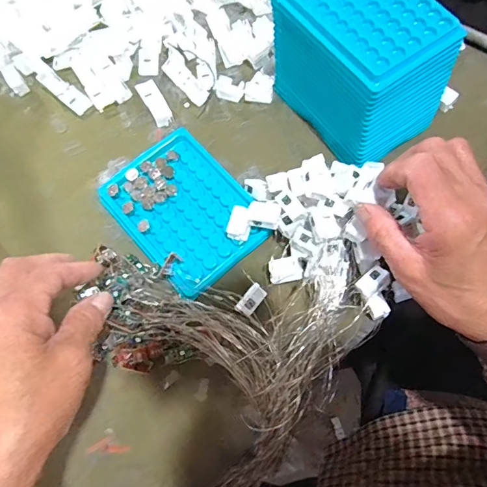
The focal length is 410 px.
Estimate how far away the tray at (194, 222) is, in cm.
36.1
